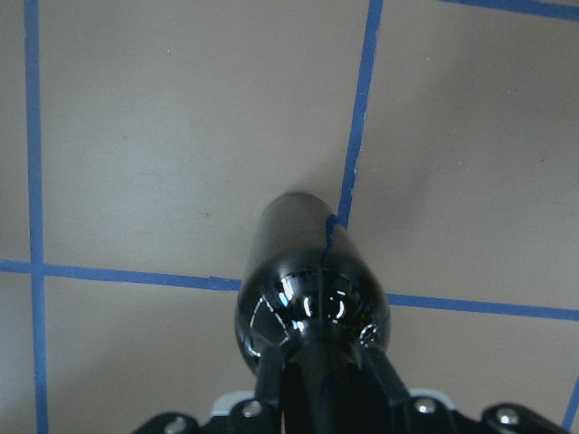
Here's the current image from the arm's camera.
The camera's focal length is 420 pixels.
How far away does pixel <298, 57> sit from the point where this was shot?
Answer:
about 306 mm
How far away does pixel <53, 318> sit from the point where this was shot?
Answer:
about 347 mm
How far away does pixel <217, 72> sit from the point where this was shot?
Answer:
about 306 mm
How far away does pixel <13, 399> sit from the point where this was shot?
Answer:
about 364 mm
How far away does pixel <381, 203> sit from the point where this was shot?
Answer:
about 336 mm
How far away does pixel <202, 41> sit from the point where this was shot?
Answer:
about 301 mm
